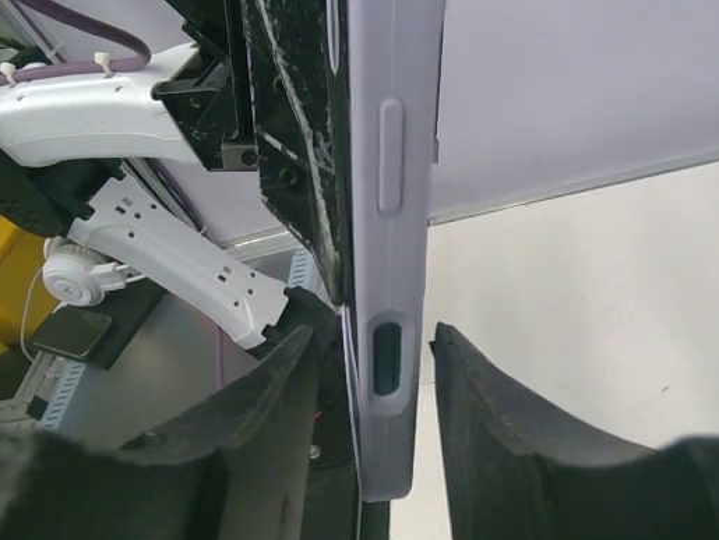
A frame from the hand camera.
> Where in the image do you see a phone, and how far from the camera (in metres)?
<73, 332>, 0.87 meters
